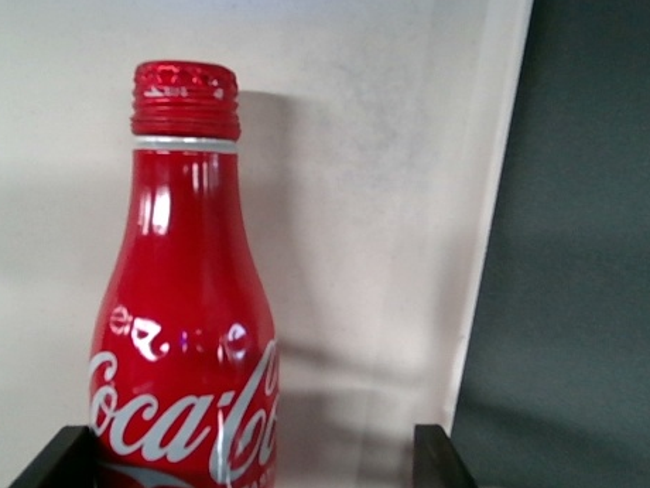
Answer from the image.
**Estimate how far from the lens the spot at column 368, row 54 is.
A) 41.3 cm
B) 26.5 cm
C) 17.0 cm**
C

**Estimate how far from the lens the coke bottle at column 188, row 361 is.
A) 3.9 cm
B) 7.1 cm
C) 12.8 cm
D) 2.2 cm**
C

**Camera-to-spot at column 245, row 126 range?
A) 9.3 cm
B) 17.6 cm**
B

